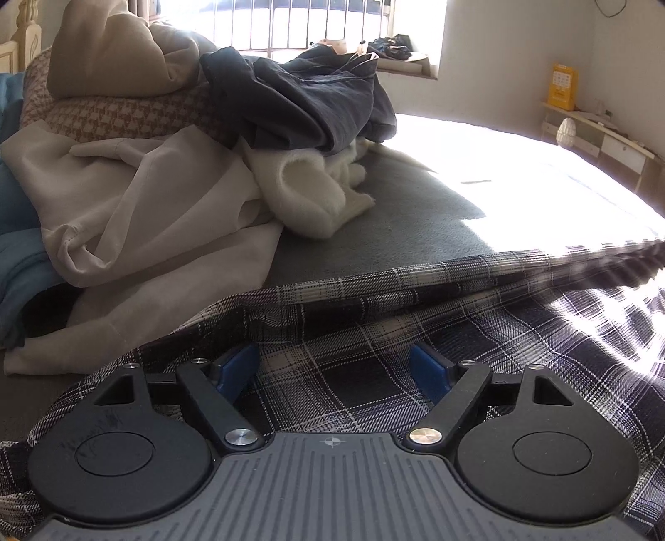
Q1. Range to the point at (x=389, y=322)?
A1. around 6.5 in

Q2. Quick one: how much further out is the point at (x=392, y=32) than the point at (x=300, y=395)?
A2. around 60.5 in

Q3. Straight-line distance, the point at (x=449, y=70) to the point at (x=392, y=32)?
A3. around 30.7 in

Q4. How far away does the point at (x=449, y=70) sit from the point where this was shot?
A4. around 49.8 in

Q5. Is the point at (x=552, y=283) more remote from the camera than the point at (x=184, y=262)? Answer yes or no.
A5. yes

Q6. Depth reading at the point at (x=477, y=289)?
A6. around 7.0 in

